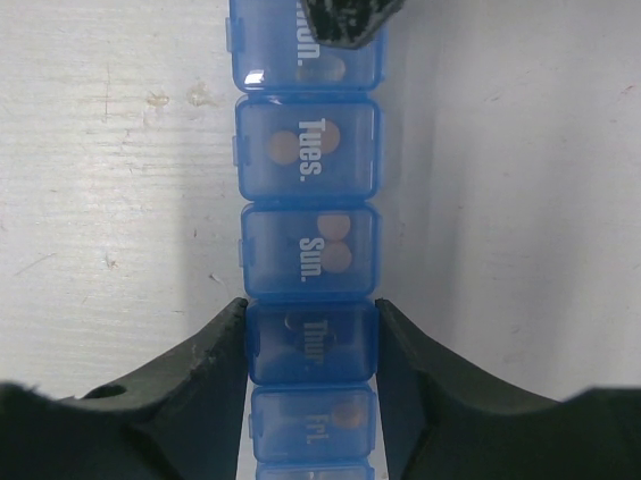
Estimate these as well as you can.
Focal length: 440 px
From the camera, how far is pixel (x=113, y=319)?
150 mm

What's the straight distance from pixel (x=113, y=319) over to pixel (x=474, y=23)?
150 mm

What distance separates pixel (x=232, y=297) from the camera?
150 mm

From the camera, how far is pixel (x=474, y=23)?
134 mm

